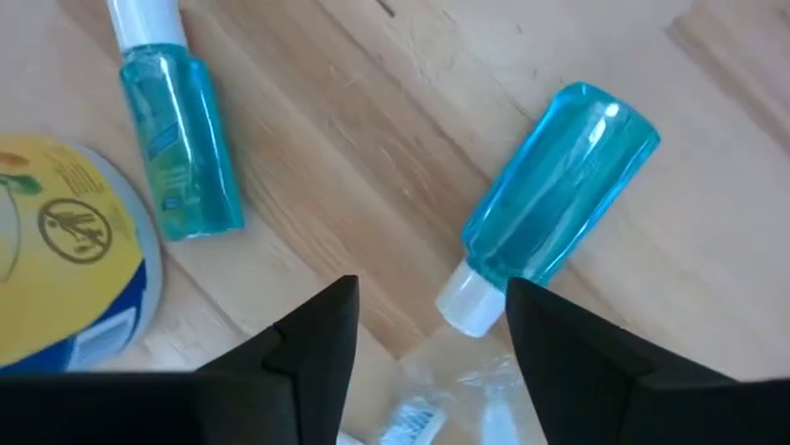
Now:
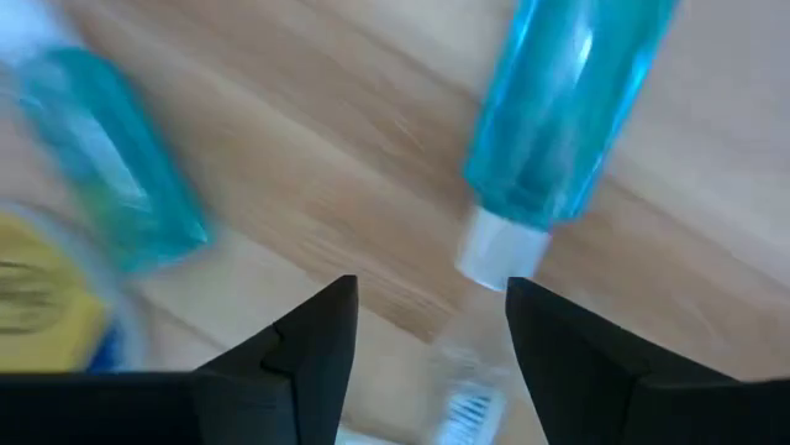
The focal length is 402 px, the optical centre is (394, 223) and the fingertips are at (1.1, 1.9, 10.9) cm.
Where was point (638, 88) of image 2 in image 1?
[610, 203]
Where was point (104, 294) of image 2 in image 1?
[142, 246]
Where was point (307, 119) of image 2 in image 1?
[347, 150]
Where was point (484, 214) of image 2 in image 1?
[465, 266]
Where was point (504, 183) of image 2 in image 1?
[488, 249]
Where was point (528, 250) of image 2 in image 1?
[494, 304]
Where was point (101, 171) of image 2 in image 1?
[170, 148]
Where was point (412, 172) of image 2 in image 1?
[419, 215]
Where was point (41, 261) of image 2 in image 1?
[100, 204]
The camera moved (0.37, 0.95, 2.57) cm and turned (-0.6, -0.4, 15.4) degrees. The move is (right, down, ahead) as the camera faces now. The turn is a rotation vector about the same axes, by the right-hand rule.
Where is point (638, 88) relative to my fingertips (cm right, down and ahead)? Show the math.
Same point in image 1: (610, 203)
Lens distortion: small
Without the rotation = (610, 203) rotated by (0.6, 0.4, -15.4) degrees = (600, 141)
Parallax in y = 141 − 88 = 53 px
Pixels from centre = 141 − 223 = -82 px
Depth = (focal length × move down − pixels from centre × move ahead) ÷ parallax = (402 × 0.95 − (-82) × 2.57) ÷ 53 = (381.9 − (-210.74)) ÷ 53 = 592.64 ÷ 53 = 11.2 cm
Right of the camera = (x − centre x) × depth ÷ focal length = (638 − 394) × 11.2 ÷ 402 = 6.8 cm
Down from the camera = (y − centre y) × depth ÷ focal length = (88 − 223) × 11.2 ÷ 402 = -3.8 cm
From the fingertips = (right, down, depth) − fingertips = (6.8, -3.8, 11.2) − (1.1, 1.9, 10.9) = (5.7, -5.7, 0.3) cm
Would the fingertips close on that exact spot? no
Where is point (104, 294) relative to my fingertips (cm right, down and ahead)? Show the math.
Same point in image 1: (142, 246)
Lens distortion: small
Without the rotation = (142, 246) rotated by (0.6, 0.4, -15.4) degrees = (161, 307)
Parallax in x = 161 − 104 = 57 px
Pixels from centre = 161 − 394 = -233 px
Depth = (focal length × move right − pixels from centre × move ahead) ÷ parallax = (402 × 0.37 − (-233) × 2.57) ÷ 57 = (148.74 − (-598.81)) ÷ 57 = 747.55 ÷ 57 = 13.1 cm
Right of the camera ≈ -9.6 cm
Down from the camera ≈ 2.3 cm
From the fingertips = (right, down, depth) − fingertips = (-9.6, 2.3, 13.1) − (1.1, 1.9, 10.9) = (-10.7, 0.4, 2.2) cm
Would the fingertips close on that exact spot? no
